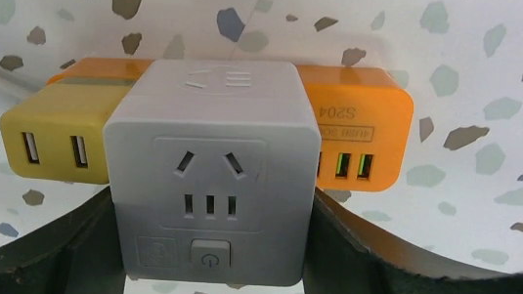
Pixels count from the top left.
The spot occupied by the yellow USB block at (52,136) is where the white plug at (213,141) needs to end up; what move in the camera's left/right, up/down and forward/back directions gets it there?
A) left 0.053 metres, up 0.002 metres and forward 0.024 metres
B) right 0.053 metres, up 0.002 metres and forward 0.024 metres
A)
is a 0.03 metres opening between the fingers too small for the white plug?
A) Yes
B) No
A)
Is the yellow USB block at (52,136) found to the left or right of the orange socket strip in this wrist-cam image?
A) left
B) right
A)
